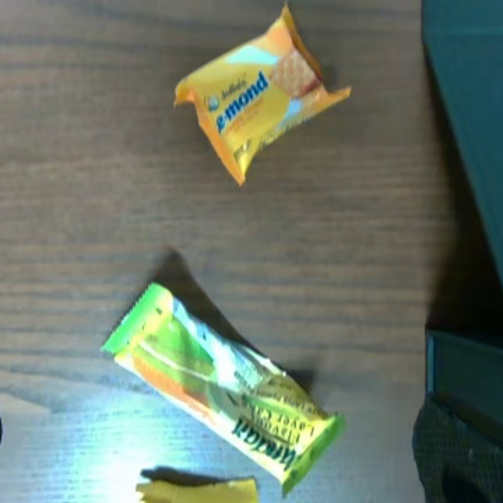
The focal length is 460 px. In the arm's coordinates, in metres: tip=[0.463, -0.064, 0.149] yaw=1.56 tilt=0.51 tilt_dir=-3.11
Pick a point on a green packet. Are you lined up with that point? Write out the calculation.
Green packet: at (210, 375)
Going straight down, the gripper lands at: (206, 333)
Gap right in the picture ~ 0.002 m
Gap up in the picture ~ -0.021 m
Picture right, in the arm's axes = (cos(yaw), sin(yaw)) = (cos(1.56), sin(1.56)) = (0.011, 1.000)
Picture up, in the arm's axes = (-sin(yaw), cos(yaw)) = (-1.000, 0.011)
Move = gap right * picture right + gap up * picture up = 0.002 * (0.011, 1.000) + (-0.021) * (-1.000, 0.011) = (0.021, 0.002) m
Target = tip + move = (0.463, -0.064) + (0.021, 0.002) = (0.484, -0.062) m
Distance to move = sqrt(0.021**2 + 0.002**2) = 0.021 m
Lined up (within 0.02 m)? 0.021 >= 0.02, so no
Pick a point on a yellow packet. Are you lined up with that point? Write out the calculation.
Yellow packet: at (257, 92)
Going straight down, the gripper lands at: (206, 333)
Gap right in the picture ~ 0.025 m
Gap up in the picture ~ 0.120 m
Picture right, in the arm's axes = (cos(yaw), sin(yaw)) = (cos(1.56), sin(1.56)) = (0.011, 1.000)
Picture up, in the arm's axes = (-sin(yaw), cos(yaw)) = (-1.000, 0.011)
Move = gap right * picture right + gap up * picture up = 0.025 * (0.011, 1.000) + 0.120 * (-1.000, 0.011) = (-0.120, 0.026) m
Target = tip + move = (0.463, -0.064) + (-0.120, 0.026) = (0.343, -0.038) m
Distance to move = sqrt((-0.120)**2 + 0.026**2) = 0.123 m
Lined up (within 0.02 m)? 0.123 >= 0.02, so no
